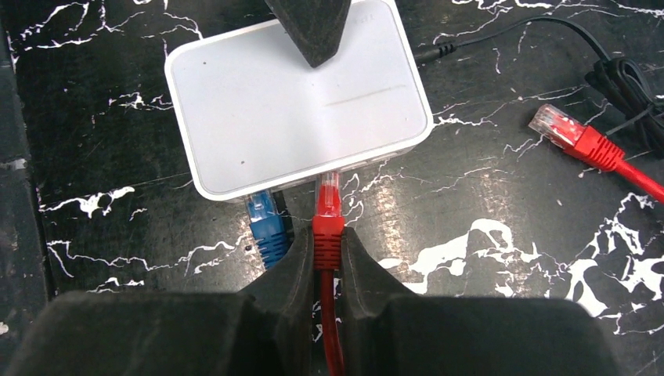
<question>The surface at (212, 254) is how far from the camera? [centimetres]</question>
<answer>Maybe 16 cm.</answer>
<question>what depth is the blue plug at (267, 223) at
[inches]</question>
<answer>Roughly 6 in.</answer>
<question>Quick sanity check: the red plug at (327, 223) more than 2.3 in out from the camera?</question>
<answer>Yes</answer>
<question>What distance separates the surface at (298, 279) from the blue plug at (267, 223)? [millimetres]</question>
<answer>About 62 mm, straight-line.</answer>
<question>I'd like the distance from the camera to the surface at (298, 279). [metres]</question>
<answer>The surface at (298, 279) sits about 0.09 m away.</answer>
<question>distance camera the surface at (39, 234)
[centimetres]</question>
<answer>The depth is 16 cm.</answer>
